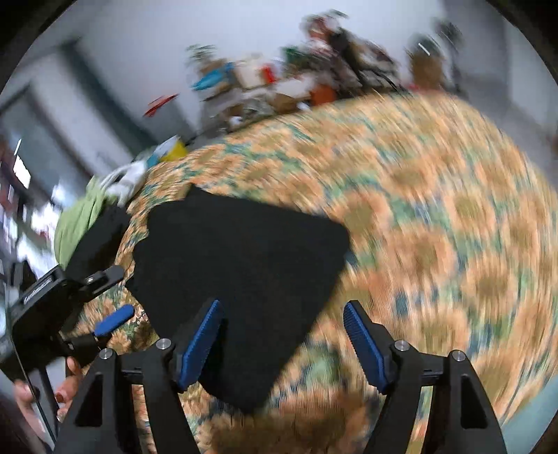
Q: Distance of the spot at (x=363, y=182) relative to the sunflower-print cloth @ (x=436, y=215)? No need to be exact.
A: 0.09 m.
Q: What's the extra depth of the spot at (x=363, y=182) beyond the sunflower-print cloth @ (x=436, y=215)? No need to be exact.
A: 0.06 m.
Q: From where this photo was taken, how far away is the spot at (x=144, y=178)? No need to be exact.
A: 0.48 m.
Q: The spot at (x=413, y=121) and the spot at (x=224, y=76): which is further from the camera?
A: The spot at (x=224, y=76).
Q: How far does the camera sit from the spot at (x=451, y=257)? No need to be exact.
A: 0.14 m.
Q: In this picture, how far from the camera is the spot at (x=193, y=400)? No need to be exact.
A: 0.15 m.
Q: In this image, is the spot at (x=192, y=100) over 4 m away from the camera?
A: No.
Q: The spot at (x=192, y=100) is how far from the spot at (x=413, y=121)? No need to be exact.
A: 2.42 m.
